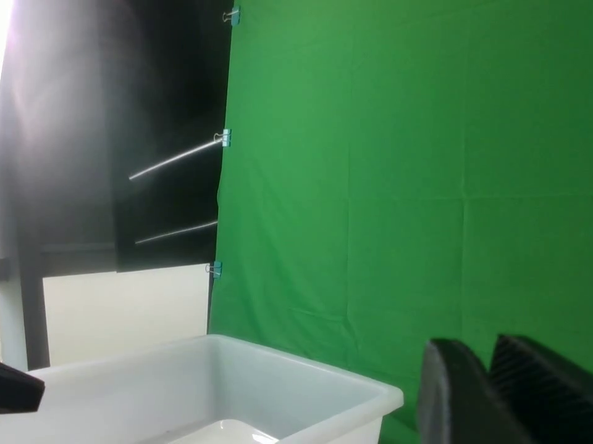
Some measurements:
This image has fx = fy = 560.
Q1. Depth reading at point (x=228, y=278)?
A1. Around 1.054 metres

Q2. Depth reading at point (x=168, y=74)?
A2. Around 1.283 metres

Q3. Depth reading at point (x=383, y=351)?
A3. Around 0.818 metres

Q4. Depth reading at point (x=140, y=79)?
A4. Around 1.270 metres

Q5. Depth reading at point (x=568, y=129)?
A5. Around 0.658 metres

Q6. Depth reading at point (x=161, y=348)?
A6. Around 0.923 metres

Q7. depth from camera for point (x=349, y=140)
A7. Around 0.871 metres

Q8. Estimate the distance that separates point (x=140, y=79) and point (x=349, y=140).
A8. Around 0.623 metres

